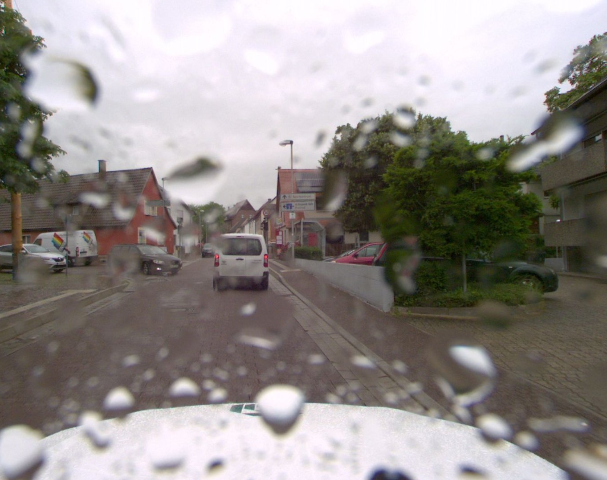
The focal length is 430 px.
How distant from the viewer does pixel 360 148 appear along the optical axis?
23824mm

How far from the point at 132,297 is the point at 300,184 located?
29.2 meters

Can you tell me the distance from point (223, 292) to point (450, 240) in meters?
6.44

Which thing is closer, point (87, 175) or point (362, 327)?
point (362, 327)

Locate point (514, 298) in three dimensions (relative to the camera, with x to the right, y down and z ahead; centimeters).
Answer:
(400, 111, 883)

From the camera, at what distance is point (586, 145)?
22.5 m

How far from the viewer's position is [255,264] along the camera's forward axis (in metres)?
13.1

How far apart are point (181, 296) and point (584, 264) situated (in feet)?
67.2

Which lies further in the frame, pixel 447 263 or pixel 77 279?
pixel 77 279

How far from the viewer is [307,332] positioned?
23.4ft

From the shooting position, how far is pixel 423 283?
8.79 metres

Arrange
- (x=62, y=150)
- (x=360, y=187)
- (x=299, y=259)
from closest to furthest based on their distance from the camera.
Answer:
(x=62, y=150) → (x=299, y=259) → (x=360, y=187)

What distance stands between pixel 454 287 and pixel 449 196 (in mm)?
2029

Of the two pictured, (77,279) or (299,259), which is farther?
(299,259)

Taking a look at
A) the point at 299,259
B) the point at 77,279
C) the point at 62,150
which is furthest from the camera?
the point at 299,259

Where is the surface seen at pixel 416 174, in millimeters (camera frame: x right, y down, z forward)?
(2192, -1276, 8884)

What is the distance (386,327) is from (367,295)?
8.75 feet

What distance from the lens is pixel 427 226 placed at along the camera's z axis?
29.6 feet

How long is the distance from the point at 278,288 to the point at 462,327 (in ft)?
23.7

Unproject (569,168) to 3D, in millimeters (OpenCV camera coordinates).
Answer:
(11506, -3094, 20337)

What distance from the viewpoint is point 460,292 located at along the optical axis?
28.7 feet

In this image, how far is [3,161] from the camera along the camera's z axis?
35.4 ft

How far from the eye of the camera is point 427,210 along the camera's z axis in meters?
8.78
